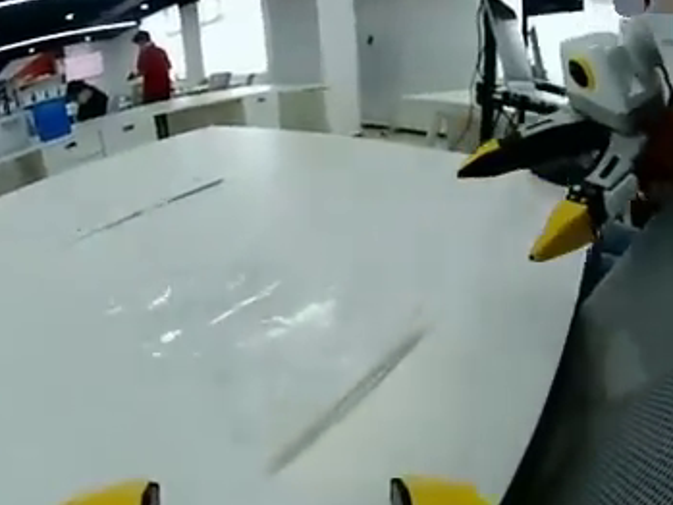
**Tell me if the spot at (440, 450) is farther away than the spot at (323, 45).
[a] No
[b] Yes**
a

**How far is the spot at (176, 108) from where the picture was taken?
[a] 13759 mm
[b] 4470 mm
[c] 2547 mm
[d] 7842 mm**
c

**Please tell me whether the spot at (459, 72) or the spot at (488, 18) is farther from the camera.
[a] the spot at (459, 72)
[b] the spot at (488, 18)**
a

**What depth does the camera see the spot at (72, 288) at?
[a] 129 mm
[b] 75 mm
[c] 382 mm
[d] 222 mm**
c

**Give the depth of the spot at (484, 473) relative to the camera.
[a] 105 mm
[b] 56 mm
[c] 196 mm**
c

